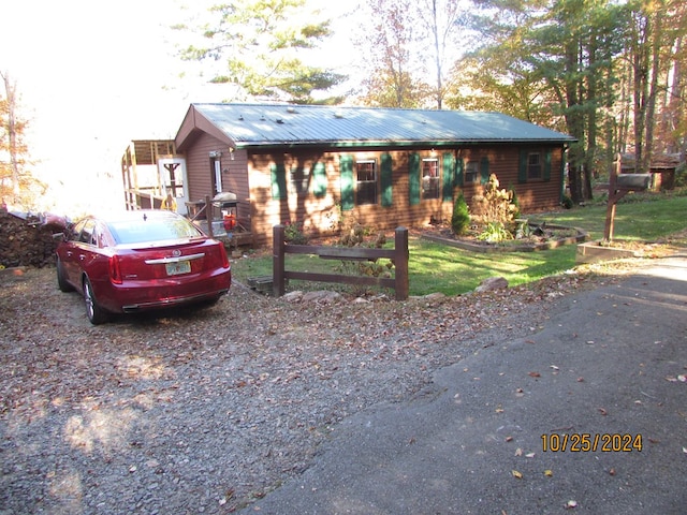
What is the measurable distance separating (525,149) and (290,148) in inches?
431

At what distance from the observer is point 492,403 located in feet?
12.4

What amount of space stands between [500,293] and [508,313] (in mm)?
986

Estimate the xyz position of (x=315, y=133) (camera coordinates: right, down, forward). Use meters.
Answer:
(-0.88, -3.84, 14.97)

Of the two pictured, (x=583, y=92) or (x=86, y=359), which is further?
(x=583, y=92)

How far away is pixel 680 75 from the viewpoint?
3067 cm

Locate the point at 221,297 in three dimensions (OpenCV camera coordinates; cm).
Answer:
(-202, 67, 803)

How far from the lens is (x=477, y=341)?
17.1 feet

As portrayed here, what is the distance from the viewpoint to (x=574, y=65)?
2233 centimetres

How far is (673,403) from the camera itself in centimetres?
361

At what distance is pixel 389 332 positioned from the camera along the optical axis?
5.80 meters

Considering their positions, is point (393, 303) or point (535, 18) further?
point (535, 18)

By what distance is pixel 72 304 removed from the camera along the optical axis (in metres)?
7.92

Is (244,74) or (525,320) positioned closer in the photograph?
(525,320)

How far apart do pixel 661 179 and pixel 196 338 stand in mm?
26627

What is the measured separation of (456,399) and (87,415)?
303cm

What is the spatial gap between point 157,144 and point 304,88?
10.6 meters

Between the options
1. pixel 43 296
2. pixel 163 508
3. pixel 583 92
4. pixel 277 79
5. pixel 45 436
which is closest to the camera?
pixel 163 508

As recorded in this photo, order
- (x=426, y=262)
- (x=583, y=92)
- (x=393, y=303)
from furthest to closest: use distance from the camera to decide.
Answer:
(x=583, y=92), (x=426, y=262), (x=393, y=303)

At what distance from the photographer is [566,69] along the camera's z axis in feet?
75.8

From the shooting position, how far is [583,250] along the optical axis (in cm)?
916

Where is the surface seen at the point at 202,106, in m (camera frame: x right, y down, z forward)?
(-4.56, -4.87, 15.64)

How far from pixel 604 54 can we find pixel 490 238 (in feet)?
50.9
